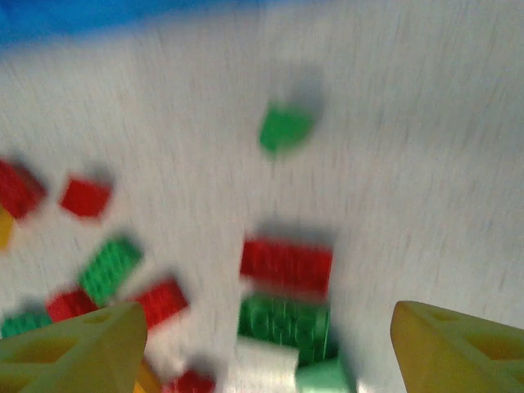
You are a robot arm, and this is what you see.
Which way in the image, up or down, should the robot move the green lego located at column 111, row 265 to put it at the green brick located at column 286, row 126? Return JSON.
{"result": "up"}
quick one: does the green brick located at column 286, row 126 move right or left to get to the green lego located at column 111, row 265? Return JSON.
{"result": "left"}
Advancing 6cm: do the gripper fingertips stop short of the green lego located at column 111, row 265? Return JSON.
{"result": true}
